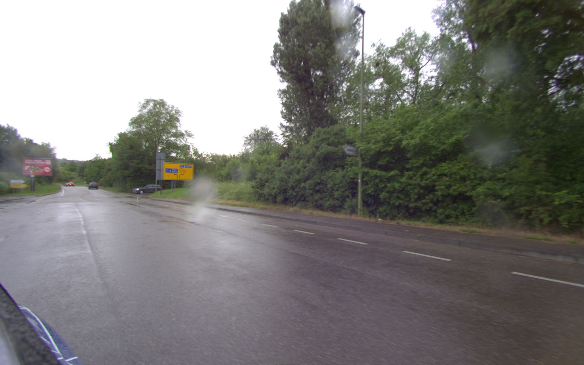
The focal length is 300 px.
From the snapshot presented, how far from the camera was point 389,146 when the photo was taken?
12.1m

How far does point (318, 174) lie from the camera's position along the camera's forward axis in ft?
48.4

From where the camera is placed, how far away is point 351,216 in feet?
40.7

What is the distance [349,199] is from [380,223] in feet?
9.91

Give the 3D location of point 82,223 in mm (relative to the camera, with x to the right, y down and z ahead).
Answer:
(-7923, 1569, 11725)

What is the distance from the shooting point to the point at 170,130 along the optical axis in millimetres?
49684

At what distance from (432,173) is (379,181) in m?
1.74

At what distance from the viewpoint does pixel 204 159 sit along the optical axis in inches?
1761

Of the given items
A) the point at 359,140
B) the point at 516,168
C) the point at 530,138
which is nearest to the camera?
the point at 516,168

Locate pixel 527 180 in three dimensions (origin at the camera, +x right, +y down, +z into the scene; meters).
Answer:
(6.40, -0.03, 8.08)

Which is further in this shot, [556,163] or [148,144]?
[148,144]

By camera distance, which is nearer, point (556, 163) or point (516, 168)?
point (516, 168)

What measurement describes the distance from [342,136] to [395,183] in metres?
5.99

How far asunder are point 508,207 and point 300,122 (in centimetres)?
2678

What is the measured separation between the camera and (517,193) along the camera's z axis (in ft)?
26.8

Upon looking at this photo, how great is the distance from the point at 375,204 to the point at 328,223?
10.0 feet

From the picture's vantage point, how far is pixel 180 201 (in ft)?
87.6

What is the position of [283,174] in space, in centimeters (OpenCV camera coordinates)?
(-20, -37, 1610)

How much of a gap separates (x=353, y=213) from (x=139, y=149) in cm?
4672

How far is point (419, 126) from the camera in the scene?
11.9m

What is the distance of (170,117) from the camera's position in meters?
50.8

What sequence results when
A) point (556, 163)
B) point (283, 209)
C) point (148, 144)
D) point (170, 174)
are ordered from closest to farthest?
point (556, 163) < point (283, 209) < point (170, 174) < point (148, 144)
